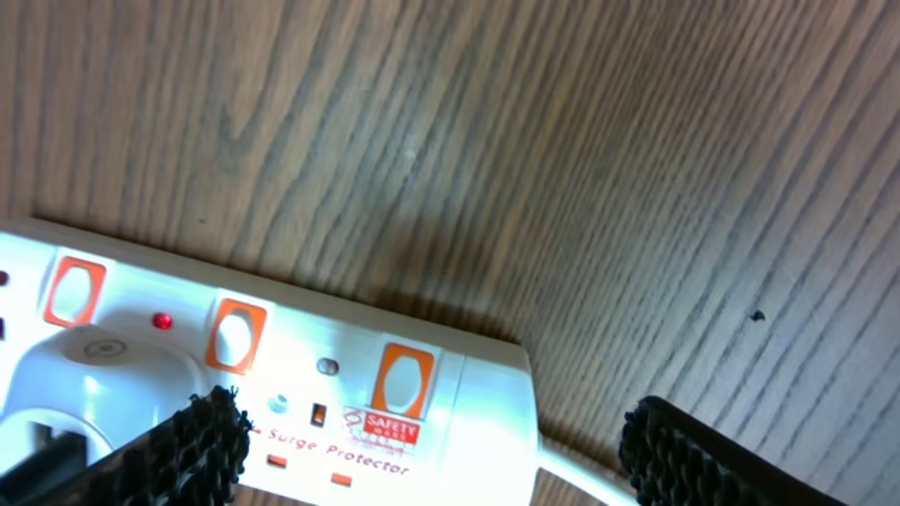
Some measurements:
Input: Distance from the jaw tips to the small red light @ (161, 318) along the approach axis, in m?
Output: 0.048 m.
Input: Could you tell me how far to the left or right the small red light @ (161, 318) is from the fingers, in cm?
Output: Left by 8.9 cm.
